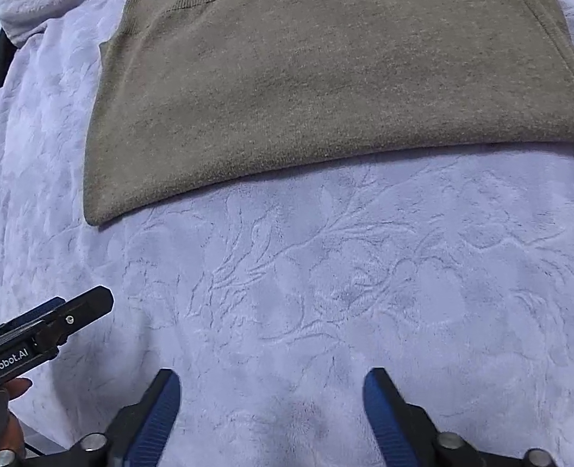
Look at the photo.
The image puts the spot at 447,313 at a depth of 14.8 centimeters.
The image puts the spot at 67,183 at a depth of 28.1 centimeters.
The image puts the spot at 359,345 at a depth of 15.8 centimeters.
